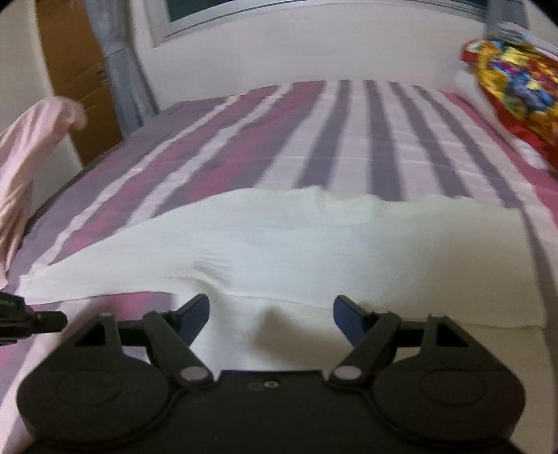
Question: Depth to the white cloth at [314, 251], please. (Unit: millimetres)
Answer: 256 mm

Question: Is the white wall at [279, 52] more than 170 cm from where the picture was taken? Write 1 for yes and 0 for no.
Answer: 0

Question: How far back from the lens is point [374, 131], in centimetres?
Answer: 47.2 cm

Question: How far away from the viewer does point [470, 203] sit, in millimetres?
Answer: 253 mm

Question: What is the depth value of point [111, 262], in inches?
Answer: 12.2 in

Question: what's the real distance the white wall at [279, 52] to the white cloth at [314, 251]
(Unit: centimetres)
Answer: 105.5 cm

